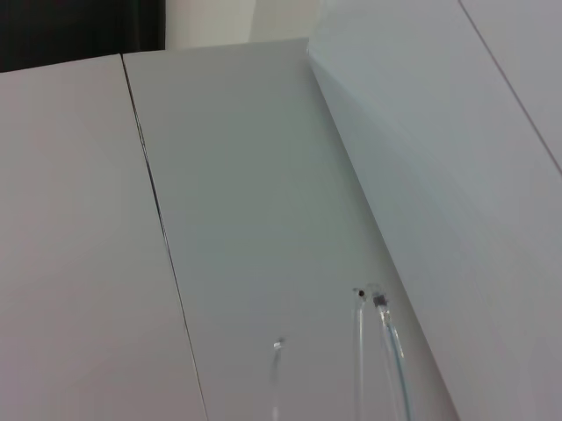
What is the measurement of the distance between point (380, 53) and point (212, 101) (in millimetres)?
348

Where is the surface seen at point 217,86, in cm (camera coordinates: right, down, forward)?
(-13.4, -24.3, 102.6)

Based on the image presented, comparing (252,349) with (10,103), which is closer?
(252,349)

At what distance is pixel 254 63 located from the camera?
1.06 metres

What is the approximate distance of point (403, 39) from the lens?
74.3cm

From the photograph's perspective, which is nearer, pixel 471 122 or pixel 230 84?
pixel 471 122

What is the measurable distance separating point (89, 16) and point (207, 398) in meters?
2.54

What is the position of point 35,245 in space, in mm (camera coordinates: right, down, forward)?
(-390, 51, 832)

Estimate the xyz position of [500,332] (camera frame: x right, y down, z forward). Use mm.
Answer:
(273, 155, 688)

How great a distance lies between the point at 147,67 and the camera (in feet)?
3.33

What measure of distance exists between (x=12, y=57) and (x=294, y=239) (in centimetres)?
256.7

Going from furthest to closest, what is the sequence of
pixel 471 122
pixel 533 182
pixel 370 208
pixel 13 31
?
pixel 13 31 > pixel 370 208 > pixel 471 122 > pixel 533 182

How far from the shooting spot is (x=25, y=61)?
2896 millimetres

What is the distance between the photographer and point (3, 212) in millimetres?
846

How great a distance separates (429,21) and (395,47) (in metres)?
0.09

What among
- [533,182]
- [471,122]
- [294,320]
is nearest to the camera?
[533,182]

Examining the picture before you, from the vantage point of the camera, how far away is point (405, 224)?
85.7cm

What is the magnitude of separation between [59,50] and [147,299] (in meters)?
2.54

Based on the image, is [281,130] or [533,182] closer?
[533,182]

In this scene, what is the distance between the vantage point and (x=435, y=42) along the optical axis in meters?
0.68

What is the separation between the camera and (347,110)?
0.96 meters

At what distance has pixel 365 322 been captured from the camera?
868 mm

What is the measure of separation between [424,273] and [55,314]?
559 millimetres
